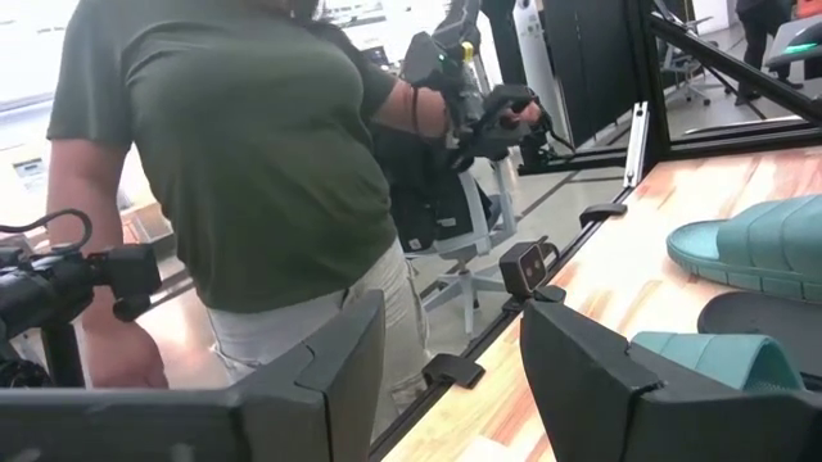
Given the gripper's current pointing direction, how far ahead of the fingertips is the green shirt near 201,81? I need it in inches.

14.5 in

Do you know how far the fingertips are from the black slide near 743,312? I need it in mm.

350 mm

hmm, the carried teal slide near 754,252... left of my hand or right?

right

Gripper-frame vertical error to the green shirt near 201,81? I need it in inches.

up by 2.1 in

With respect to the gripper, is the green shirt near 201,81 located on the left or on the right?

left

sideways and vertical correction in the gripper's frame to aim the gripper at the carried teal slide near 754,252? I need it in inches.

right by 10.9 in, then down by 3.1 in

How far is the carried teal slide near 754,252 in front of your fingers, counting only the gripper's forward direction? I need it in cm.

22.1 cm

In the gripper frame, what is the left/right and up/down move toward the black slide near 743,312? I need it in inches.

right by 10.3 in, then down by 4.9 in

